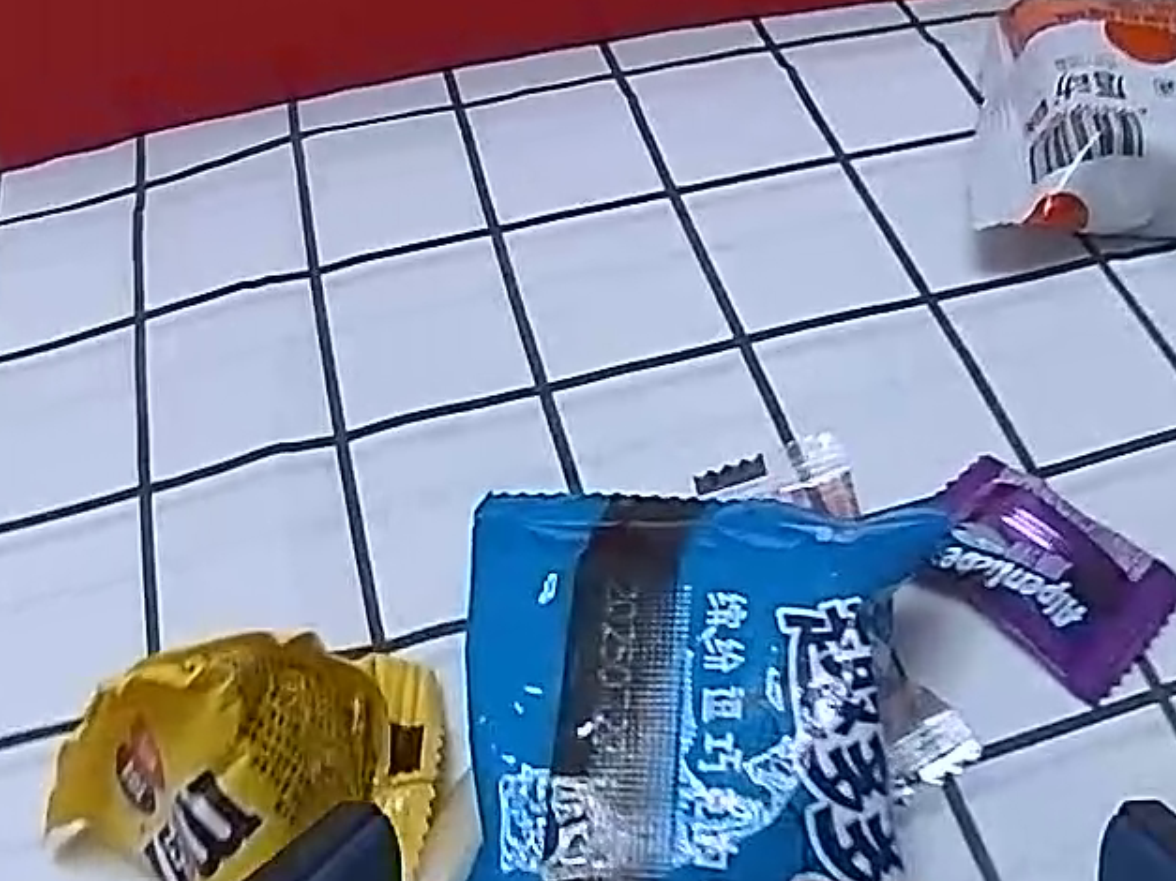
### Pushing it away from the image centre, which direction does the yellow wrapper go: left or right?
left

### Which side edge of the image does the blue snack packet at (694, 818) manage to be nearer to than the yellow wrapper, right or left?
right

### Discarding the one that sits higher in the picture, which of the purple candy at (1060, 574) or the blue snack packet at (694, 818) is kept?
the blue snack packet

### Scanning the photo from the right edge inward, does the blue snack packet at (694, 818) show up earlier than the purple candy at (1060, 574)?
no

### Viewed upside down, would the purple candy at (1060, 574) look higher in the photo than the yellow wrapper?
no

